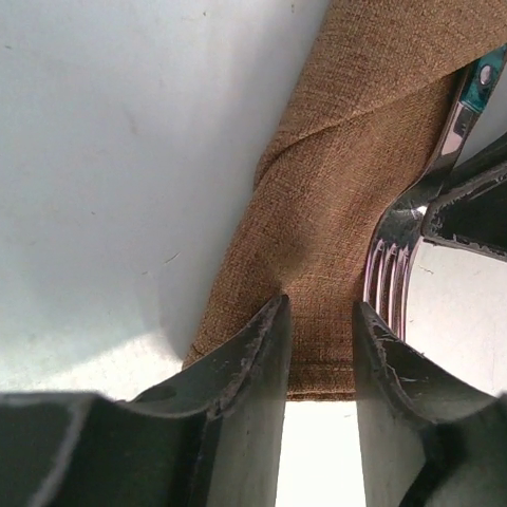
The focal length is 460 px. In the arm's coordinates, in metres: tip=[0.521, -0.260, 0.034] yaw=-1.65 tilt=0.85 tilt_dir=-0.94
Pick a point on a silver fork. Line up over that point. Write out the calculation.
Silver fork: at (397, 232)
Spot straight below the gripper: (304, 303)
Offset right in the picture ≈ 0.041 m
Offset up in the picture ≈ 0.017 m
Picture right, in the arm's axes = (cos(yaw), sin(yaw)) = (cos(-1.65), sin(-1.65)) = (-0.079, -0.997)
Picture up, in the arm's axes = (-sin(yaw), cos(yaw)) = (0.997, -0.079)
Move = offset right * picture right + offset up * picture up = 0.041 * (-0.079, -0.997) + 0.017 * (0.997, -0.079) = (0.014, -0.042) m
Goal = tip + move = (0.521, -0.260) + (0.014, -0.042) = (0.535, -0.302) m
Distance to move = sqrt(0.014^2 + (-0.042)^2) = 0.044 m
Lined up to begin with (within 0.02 m)? 0.044 >= 0.02, so no
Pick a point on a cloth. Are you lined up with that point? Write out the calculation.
Cloth: at (346, 152)
Spot straight below the gripper: (304, 303)
Offset right in the picture ≈ 0.013 m
Offset up in the picture ≈ 0.050 m
Picture right, in the arm's axes = (cos(yaw), sin(yaw)) = (cos(-1.65), sin(-1.65)) = (-0.079, -0.997)
Picture up, in the arm's axes = (-sin(yaw), cos(yaw)) = (0.997, -0.079)
Move = offset right * picture right + offset up * picture up = 0.013 * (-0.079, -0.997) + 0.050 * (0.997, -0.079) = (0.049, -0.017) m
Goal = tip + move = (0.521, -0.260) + (0.049, -0.017) = (0.570, -0.277) m
Distance to move = sqrt(0.049^2 + (-0.017)^2) = 0.052 m
Lined up (within 0.02 m)? 0.052 >= 0.02, so no
